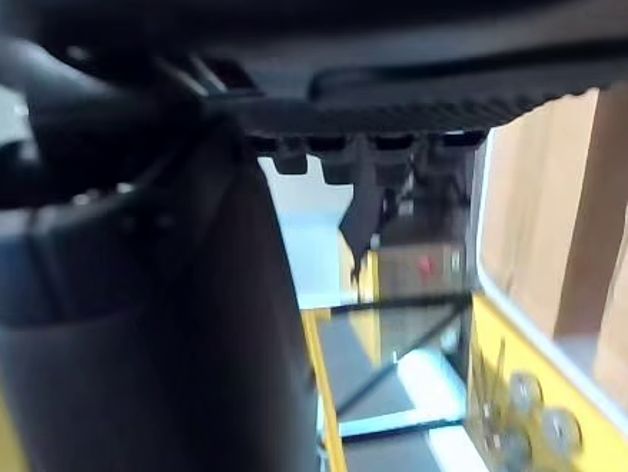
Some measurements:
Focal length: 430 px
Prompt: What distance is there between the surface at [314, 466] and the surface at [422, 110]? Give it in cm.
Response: around 6.4 cm

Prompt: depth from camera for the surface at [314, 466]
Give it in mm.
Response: around 77 mm

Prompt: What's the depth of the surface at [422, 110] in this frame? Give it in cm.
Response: around 7.2 cm

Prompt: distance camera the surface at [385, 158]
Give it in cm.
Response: around 11.4 cm

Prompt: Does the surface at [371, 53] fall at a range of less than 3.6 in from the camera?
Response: yes

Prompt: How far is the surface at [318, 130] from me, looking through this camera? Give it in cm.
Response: around 7.9 cm

